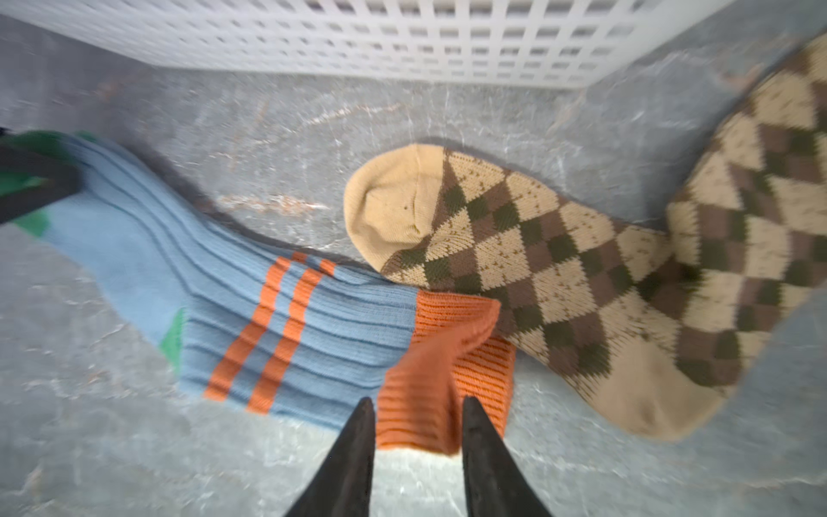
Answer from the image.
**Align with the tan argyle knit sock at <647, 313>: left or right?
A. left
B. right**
B. right

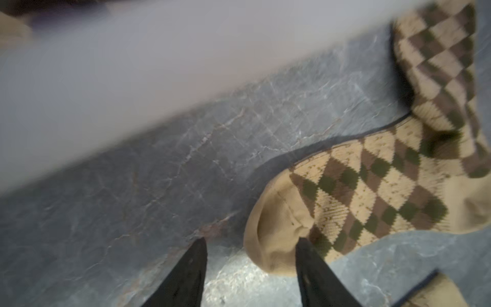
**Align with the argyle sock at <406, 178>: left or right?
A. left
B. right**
B. right

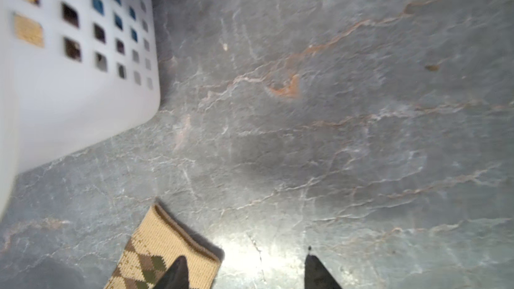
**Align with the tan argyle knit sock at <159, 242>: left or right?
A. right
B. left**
B. left

